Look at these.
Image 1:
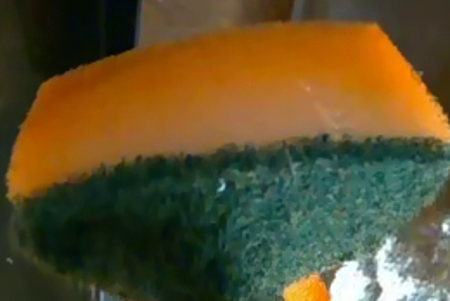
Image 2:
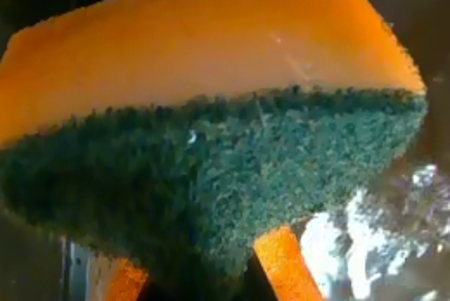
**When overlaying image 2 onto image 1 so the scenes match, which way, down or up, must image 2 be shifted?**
Down.

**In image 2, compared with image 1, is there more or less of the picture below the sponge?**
More.

